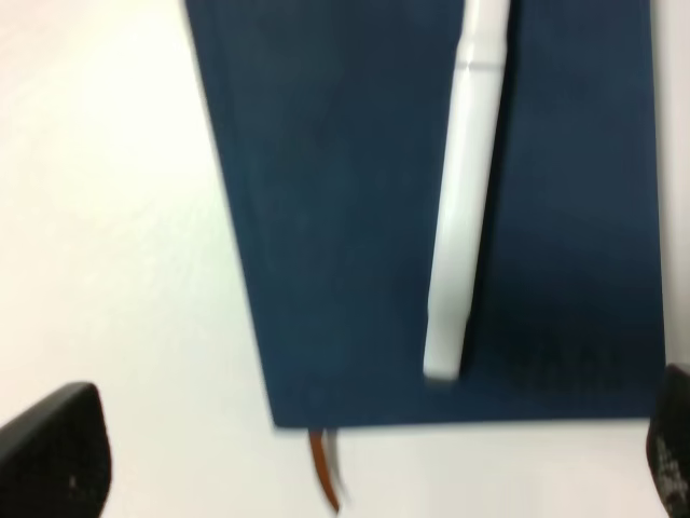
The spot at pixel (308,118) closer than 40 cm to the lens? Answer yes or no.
yes
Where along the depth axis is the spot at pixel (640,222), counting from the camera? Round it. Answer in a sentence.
The distance from the camera to the spot at pixel (640,222) is 23 cm.
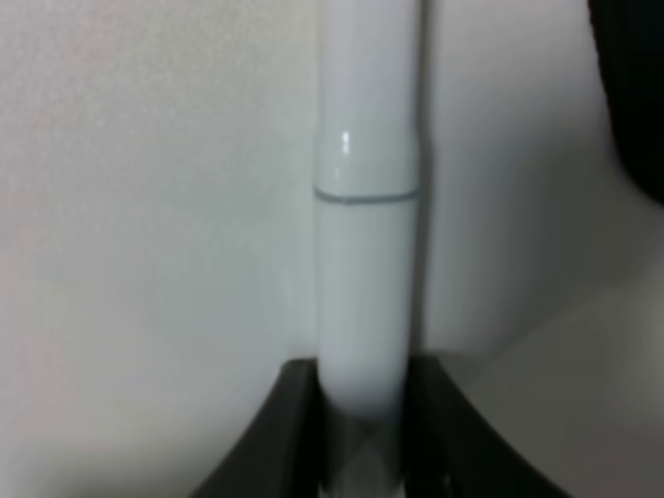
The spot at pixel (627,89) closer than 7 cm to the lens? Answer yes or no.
no
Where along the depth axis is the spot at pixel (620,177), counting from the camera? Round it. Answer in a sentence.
The distance from the camera to the spot at pixel (620,177) is 11 cm.
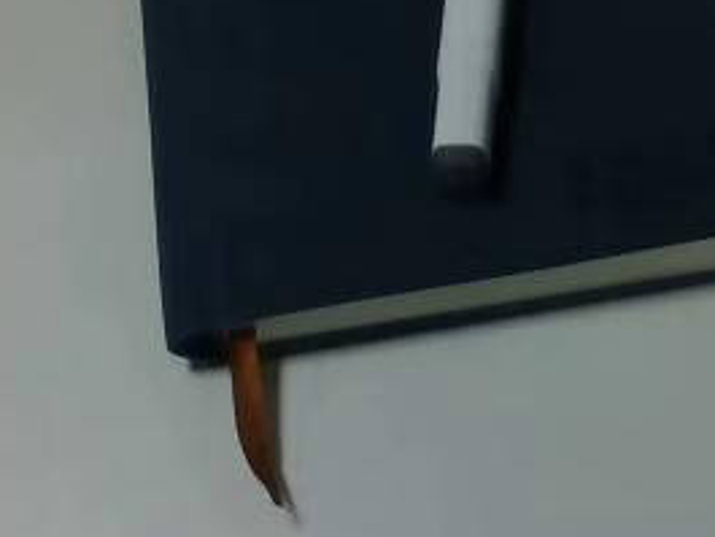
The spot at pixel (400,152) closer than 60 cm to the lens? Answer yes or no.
yes
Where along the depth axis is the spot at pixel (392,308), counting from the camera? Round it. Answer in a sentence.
The distance from the camera to the spot at pixel (392,308) is 39 cm.
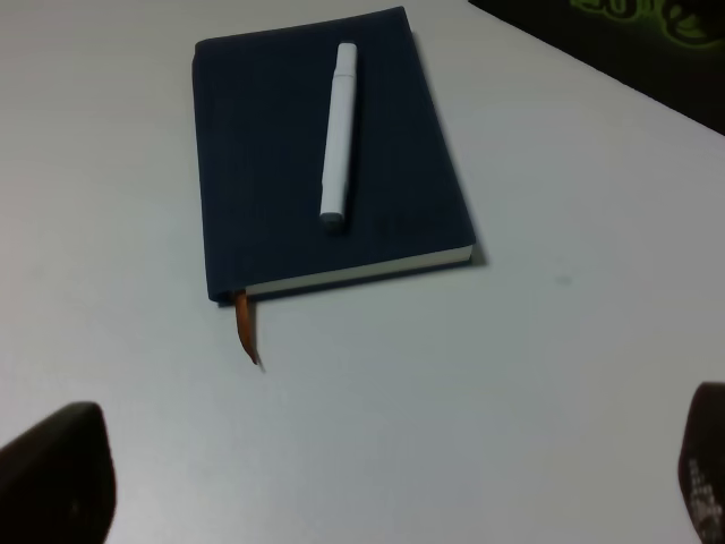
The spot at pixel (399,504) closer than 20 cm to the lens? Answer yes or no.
no
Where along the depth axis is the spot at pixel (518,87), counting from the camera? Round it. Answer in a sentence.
The distance from the camera to the spot at pixel (518,87) is 48 cm.
